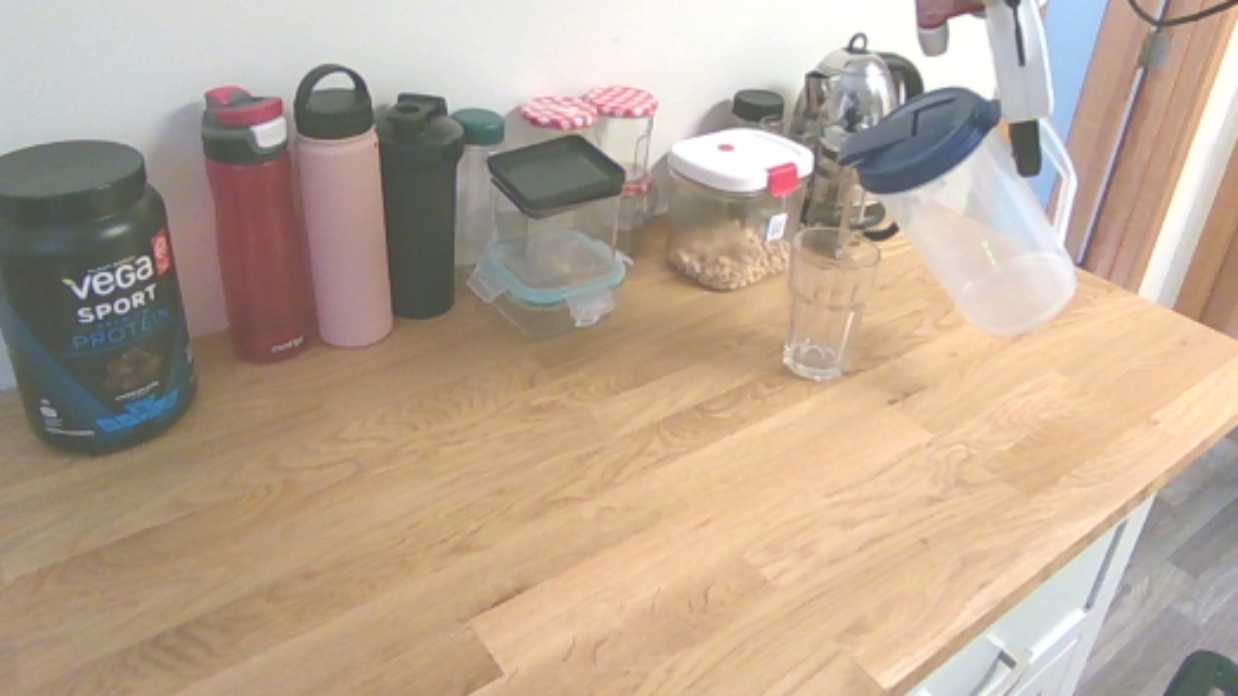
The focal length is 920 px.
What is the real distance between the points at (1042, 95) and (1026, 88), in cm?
1.3
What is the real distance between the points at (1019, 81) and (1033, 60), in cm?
1.7
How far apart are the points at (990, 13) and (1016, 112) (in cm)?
7.7
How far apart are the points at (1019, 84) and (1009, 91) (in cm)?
0.8
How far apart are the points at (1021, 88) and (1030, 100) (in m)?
0.012
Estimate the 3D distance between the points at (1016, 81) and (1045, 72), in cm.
1.9
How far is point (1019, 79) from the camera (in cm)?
66.1
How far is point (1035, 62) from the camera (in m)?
0.654
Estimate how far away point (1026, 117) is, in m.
0.675
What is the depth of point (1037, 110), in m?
0.669
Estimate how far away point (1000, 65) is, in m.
0.661
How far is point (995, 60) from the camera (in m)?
0.662
